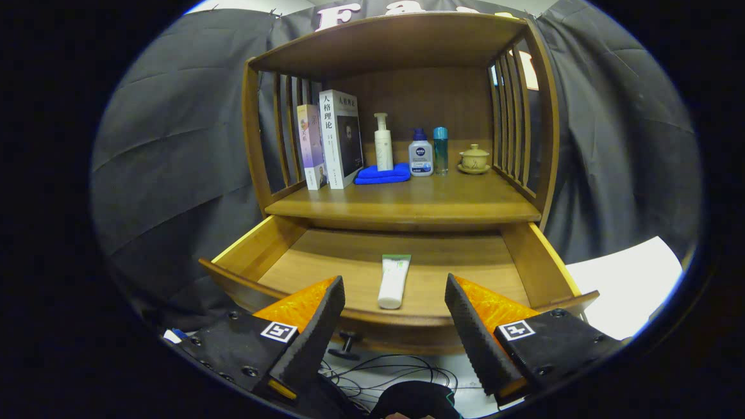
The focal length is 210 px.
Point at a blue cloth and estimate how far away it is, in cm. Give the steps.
Position in the image: (371, 176)
Endpoints: (356, 176), (409, 171)
Span in pixels = √((409 - 356)² + (176 - 171)²) = 53 px
Physical span ≈ 12.8 cm
Distance = focal length × physical span / span in pixels = 210 × 12.8 / 53 = 50.7 cm
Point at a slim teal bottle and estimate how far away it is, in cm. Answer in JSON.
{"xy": [440, 132], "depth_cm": 49.6}
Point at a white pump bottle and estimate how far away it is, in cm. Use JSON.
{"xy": [383, 134], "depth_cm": 52.0}
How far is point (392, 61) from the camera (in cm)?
45.0
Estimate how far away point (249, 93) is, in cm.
29.4
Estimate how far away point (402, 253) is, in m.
0.389
